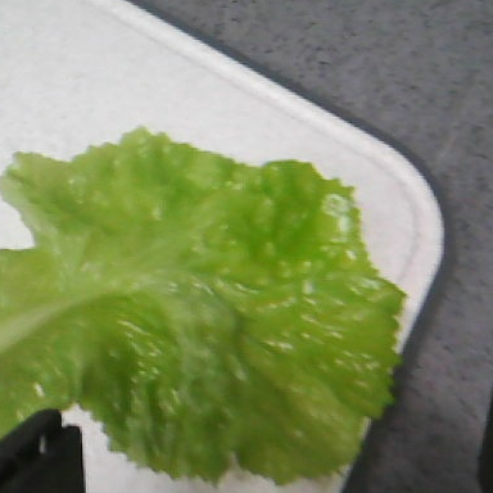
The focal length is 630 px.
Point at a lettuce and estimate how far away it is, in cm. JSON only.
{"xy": [198, 298], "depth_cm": 18.1}
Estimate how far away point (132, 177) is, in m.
0.21
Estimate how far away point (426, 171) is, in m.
0.24
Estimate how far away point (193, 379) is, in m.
0.17
